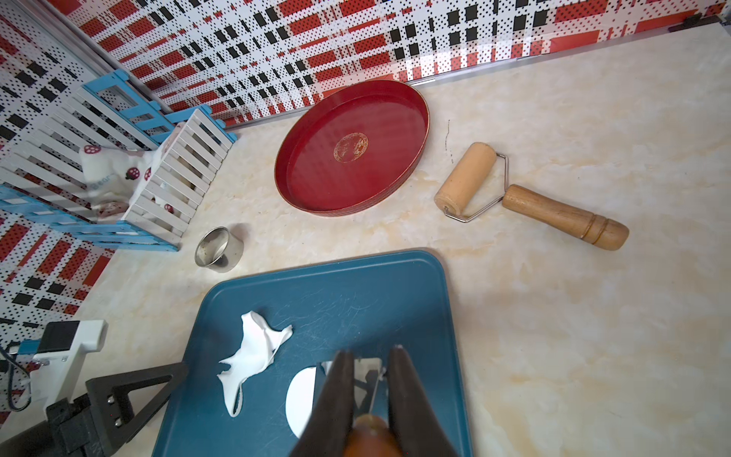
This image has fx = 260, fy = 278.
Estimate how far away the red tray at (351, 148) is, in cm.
45.5
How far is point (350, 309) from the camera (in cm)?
32.8
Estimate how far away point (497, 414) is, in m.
0.236
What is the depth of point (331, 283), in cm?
35.6
